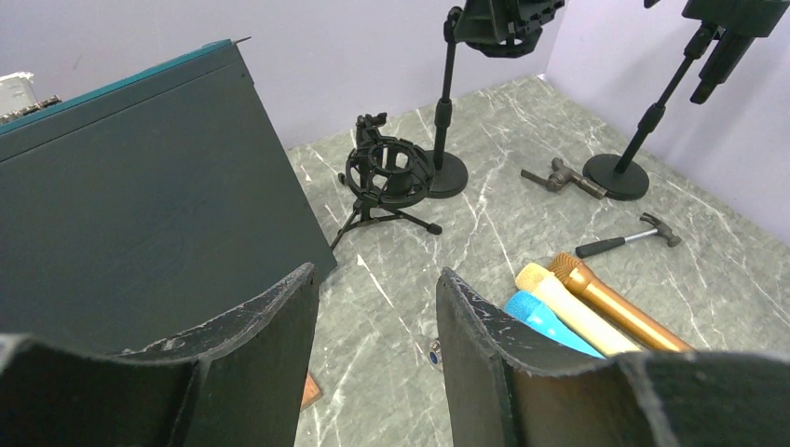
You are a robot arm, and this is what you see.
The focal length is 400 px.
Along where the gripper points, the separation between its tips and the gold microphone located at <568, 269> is 21.0 centimetres.
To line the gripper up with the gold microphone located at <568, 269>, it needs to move 23.4 centimetres to the right.
